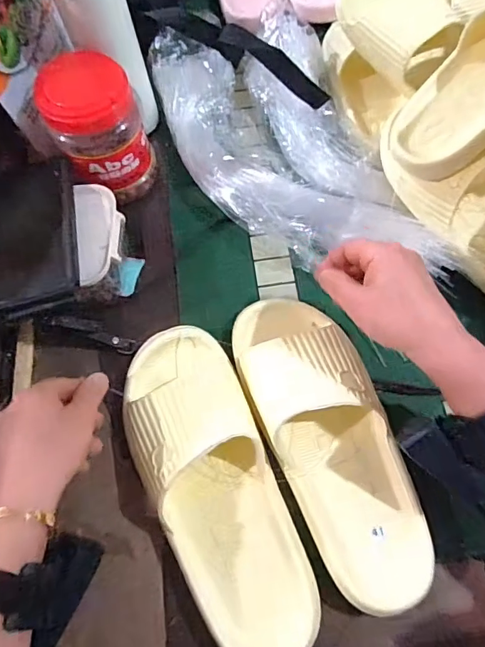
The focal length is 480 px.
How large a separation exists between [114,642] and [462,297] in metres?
0.423

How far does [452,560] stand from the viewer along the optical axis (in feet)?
1.309

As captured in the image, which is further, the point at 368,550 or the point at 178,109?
the point at 178,109

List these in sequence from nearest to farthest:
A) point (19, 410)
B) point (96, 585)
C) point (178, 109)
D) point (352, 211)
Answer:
point (19, 410), point (96, 585), point (352, 211), point (178, 109)

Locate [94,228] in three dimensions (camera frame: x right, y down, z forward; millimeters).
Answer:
(-137, -89, 447)

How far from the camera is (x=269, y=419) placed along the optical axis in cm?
38.6

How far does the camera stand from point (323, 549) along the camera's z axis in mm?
387

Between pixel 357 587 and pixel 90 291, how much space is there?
344 mm

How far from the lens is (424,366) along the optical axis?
33.5cm

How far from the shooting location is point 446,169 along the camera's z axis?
0.434 m

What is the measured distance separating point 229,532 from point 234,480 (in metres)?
0.038

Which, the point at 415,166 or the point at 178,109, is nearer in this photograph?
the point at 415,166

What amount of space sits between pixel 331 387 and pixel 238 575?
6.28 inches

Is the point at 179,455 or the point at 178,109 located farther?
the point at 178,109

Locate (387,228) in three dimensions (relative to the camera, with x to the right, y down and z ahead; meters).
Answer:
(0.146, -0.096, 0.471)

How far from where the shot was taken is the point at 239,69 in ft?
1.874

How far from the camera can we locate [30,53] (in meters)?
0.475

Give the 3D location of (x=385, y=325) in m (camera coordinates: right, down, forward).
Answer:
(0.104, 0.001, 0.345)

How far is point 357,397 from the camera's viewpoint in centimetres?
38.4

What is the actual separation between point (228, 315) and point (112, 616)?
26.5 centimetres

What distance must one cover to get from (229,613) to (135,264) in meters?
0.324

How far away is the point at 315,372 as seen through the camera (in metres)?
0.398

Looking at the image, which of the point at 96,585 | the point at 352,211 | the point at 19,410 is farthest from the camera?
the point at 352,211
